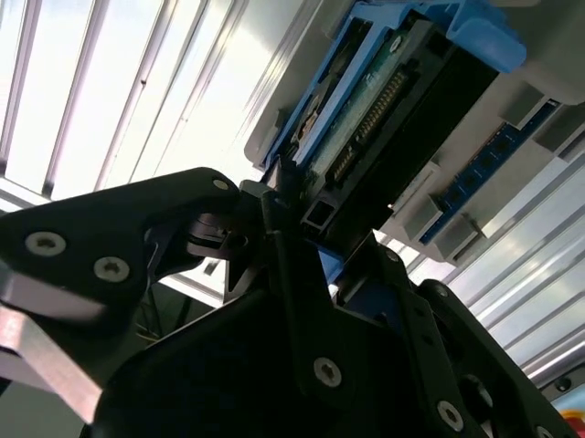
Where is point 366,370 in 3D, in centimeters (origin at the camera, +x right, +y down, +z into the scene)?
(1.6, 3.3, 7.7)

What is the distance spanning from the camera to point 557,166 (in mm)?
286

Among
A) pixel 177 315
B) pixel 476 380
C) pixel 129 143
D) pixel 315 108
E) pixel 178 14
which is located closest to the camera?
pixel 476 380

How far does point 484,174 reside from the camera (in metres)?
0.263

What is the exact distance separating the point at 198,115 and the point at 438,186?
0.196 metres

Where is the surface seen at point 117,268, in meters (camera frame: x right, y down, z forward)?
(-0.033, 0.010, 0.068)

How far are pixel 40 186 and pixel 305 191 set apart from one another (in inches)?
11.59

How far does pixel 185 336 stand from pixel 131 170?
0.274m

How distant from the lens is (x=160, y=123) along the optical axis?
0.285 m

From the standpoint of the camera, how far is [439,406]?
2.73 inches

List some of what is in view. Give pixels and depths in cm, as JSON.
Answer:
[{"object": "disk", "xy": [384, 101], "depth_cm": 10.3}]

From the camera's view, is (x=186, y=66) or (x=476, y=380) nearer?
(x=476, y=380)

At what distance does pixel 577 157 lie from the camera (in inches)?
11.12

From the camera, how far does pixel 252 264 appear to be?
0.100m

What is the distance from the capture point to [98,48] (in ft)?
0.848

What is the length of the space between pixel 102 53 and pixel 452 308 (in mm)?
280

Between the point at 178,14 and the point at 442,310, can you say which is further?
the point at 178,14

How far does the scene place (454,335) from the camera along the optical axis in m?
0.106
